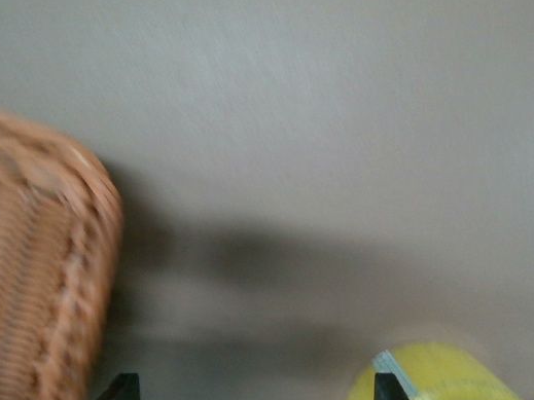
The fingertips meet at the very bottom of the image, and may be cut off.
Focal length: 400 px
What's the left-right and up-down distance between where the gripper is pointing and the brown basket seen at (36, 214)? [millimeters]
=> 124 left and 67 up
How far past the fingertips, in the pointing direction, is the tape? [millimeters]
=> 56
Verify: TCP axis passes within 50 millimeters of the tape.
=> no
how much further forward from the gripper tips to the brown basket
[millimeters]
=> 57
